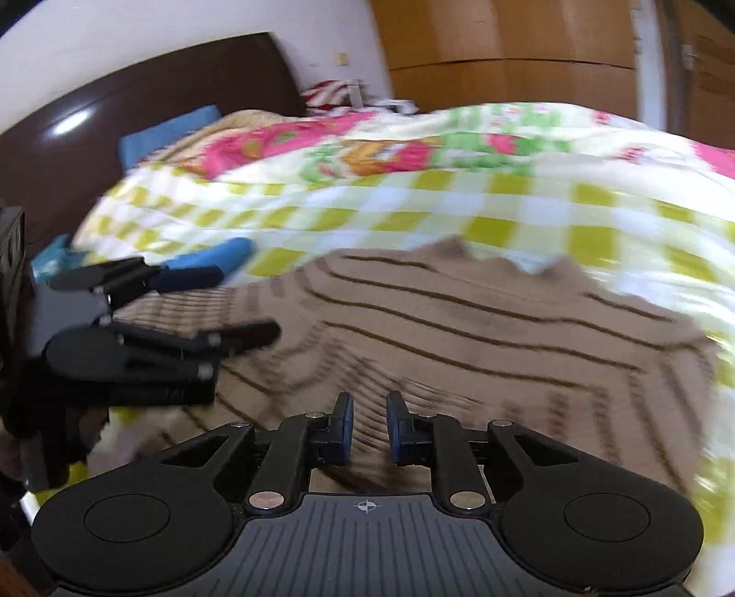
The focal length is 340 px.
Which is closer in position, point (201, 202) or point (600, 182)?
point (600, 182)

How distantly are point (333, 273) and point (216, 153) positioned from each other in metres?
0.737

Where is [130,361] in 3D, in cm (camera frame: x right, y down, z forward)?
(-10.2, 1.8, 12.0)

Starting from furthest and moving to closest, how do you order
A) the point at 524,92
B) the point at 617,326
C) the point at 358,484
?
the point at 524,92 > the point at 617,326 > the point at 358,484

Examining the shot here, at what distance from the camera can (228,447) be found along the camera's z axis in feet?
0.236

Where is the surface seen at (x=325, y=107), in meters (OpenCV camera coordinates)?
(-0.210, -0.988, 1.372)

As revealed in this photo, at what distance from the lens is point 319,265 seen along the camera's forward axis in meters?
0.352

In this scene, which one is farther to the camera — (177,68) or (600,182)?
(177,68)

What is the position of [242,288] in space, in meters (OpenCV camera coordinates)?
(-0.136, -0.032, 0.347)

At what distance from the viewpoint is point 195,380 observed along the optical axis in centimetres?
13.0

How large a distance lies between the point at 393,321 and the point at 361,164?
16.61 inches

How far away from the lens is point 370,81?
1.817 metres

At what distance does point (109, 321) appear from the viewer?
137 millimetres

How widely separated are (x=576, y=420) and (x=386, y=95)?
7.869 ft

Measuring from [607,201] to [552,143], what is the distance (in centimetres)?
34.7

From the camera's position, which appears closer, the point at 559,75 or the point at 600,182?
the point at 600,182

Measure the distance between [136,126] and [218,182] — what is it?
54.4cm

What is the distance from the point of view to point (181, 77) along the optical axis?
87.3 centimetres

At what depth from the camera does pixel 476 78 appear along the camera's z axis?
5.278ft

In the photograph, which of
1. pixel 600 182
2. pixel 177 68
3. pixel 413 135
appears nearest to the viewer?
pixel 600 182

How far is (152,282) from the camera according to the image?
19.5 cm

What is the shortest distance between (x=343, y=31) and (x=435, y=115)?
143.0cm

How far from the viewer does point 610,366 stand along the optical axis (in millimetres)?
181
